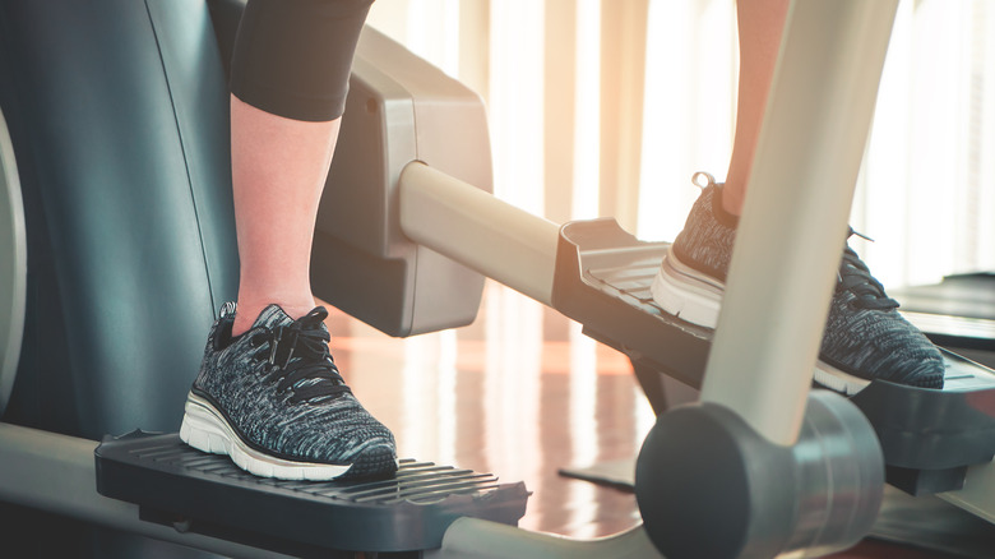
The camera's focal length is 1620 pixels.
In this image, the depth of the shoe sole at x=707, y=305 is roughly 5 feet.
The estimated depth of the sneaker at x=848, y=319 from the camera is 4 feet.
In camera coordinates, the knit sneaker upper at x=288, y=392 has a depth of 4 feet.
